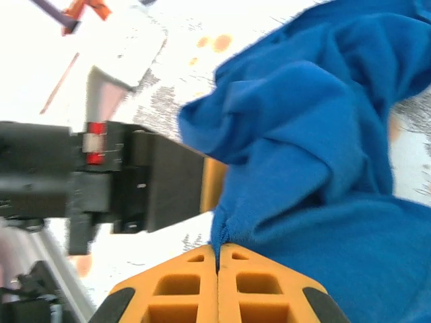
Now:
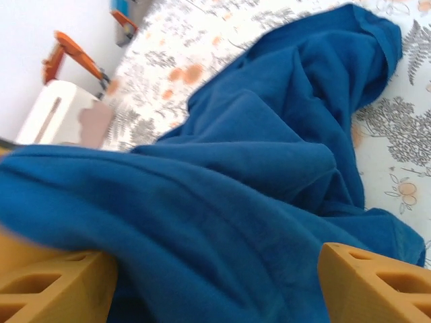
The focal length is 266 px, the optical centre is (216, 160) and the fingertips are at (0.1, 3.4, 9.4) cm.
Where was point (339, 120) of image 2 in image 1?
[378, 109]
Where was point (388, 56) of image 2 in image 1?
out of view
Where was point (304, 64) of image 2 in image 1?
[348, 46]
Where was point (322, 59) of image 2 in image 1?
[371, 43]
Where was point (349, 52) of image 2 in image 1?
[403, 38]
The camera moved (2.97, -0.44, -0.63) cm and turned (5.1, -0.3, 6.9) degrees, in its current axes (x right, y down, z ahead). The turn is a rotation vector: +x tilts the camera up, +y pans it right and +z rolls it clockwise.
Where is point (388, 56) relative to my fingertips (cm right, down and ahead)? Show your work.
Same point in image 1: out of view, so can't triangulate
Estimated depth ≈ 25.4 cm
Right of the camera ≈ 16.6 cm
Down from the camera ≈ -10.1 cm
From the fingertips = (right, down, depth) − fingertips = (16.6, -10.1, 25.4) − (0.1, 3.4, 9.4) = (16.5, -13.5, 16.0) cm
Between the fingers? no
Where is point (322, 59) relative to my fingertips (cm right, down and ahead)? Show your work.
Same point in image 1: (371, 43)
Lens distortion: small
With the camera's turn undone = (371, 43) rotated by (-5.1, 0.3, -6.9) degrees = (354, 53)
Disparity in x = 354 − 322 = 32 px
Pixels from centre = 354 − 216 = 138 px
Depth = (focal length × move right − pixels from centre × move ahead) / disparity = (266 × 2.97 − 138 × (-0.63)) / 32 = (790.02 − (-86.94)) / 32 = 876.96 / 32 = 27.4 cm
Right of the camera = (x − centre x) × depth / focal length = (322 − 216) × 27.4 / 266 = 10.9 cm
Down from the camera = (y − centre y) × depth / focal length = (59 − 160) × 27.4 / 266 = -10.4 cm
From the fingertips = (right, down, depth) − fingertips = (10.9, -10.4, 27.4) − (0.1, 3.4, 9.4) = (10.8, -13.8, 18.0) cm
Between the fingers? no
